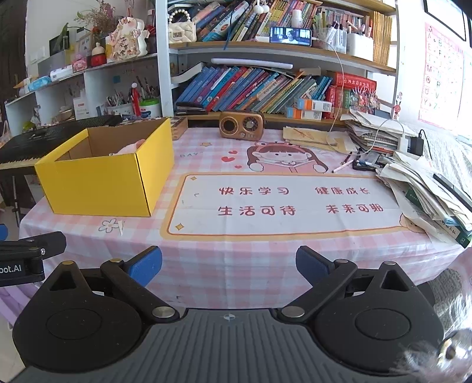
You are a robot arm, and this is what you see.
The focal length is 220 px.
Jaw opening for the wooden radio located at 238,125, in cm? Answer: 8.5
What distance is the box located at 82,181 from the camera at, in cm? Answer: 31.3
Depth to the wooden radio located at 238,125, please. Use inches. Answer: 25.2
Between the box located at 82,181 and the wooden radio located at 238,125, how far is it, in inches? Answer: 18.4
